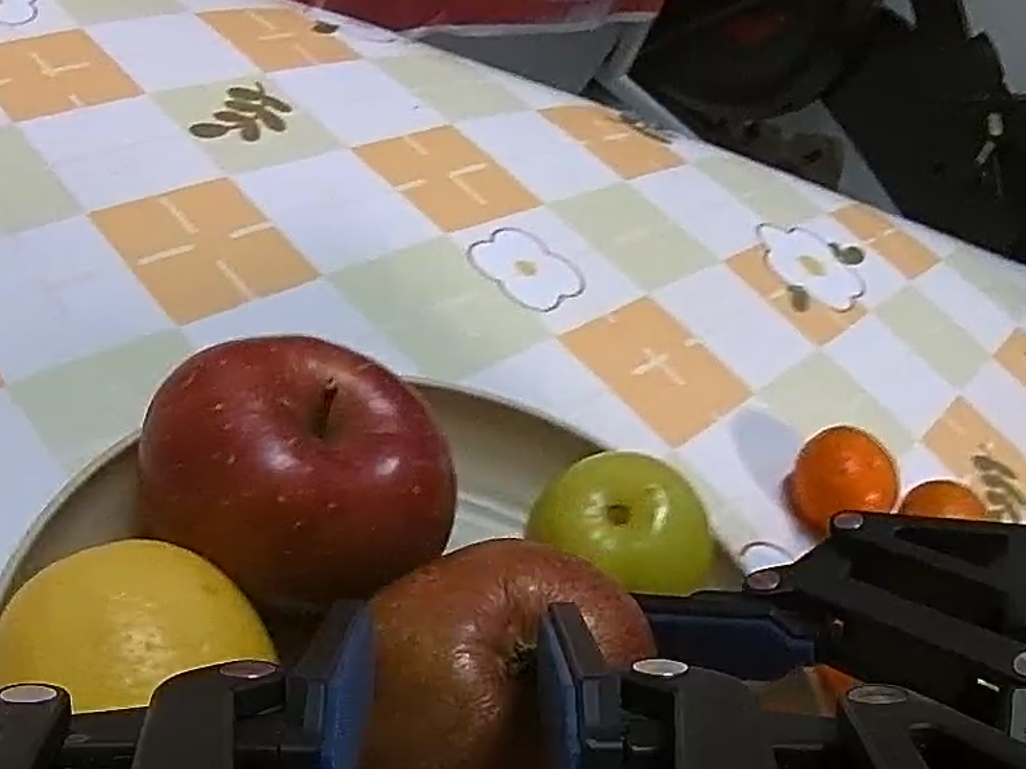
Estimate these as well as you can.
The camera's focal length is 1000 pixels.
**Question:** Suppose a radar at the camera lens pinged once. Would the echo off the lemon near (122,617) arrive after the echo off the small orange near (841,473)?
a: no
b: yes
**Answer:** a

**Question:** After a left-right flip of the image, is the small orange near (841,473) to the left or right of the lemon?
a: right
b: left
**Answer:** b

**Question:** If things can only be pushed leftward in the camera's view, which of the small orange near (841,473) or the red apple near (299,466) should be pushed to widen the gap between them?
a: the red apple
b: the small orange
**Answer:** a

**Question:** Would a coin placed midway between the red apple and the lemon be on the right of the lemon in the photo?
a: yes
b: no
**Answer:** a

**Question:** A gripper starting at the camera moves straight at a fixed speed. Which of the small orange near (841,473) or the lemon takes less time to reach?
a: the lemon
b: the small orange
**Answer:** a

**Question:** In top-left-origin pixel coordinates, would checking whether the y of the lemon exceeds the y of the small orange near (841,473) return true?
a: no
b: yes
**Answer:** b

